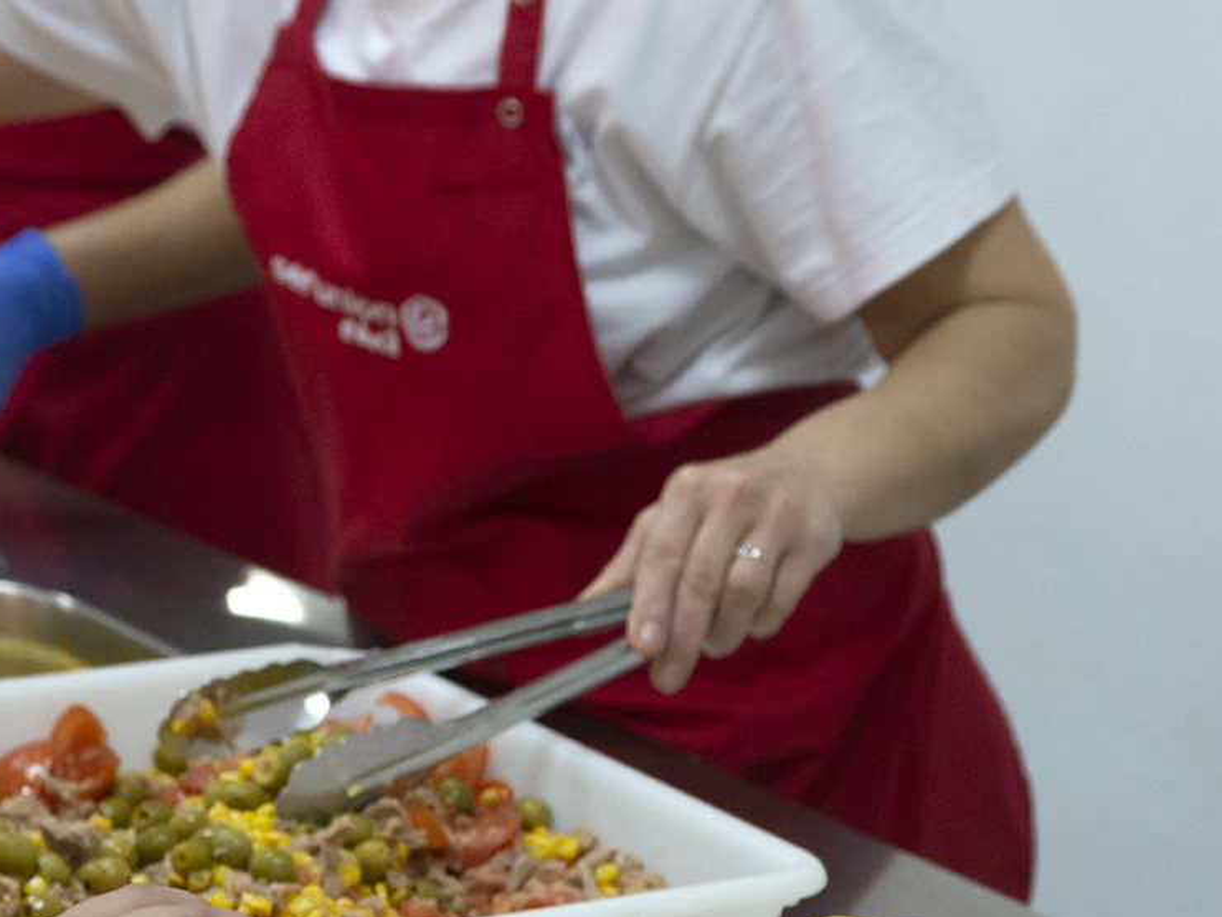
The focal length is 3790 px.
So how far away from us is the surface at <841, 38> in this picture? Roughly 143.0 cm.
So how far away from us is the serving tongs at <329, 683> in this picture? Roughly 141.8 cm.
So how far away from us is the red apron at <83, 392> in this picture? Roughly 206.1 cm.
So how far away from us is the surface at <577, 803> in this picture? Roughly 142.0 cm.
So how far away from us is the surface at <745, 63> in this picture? Roughly 144.1 cm.
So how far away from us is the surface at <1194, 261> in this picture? Roughly 215.8 cm.
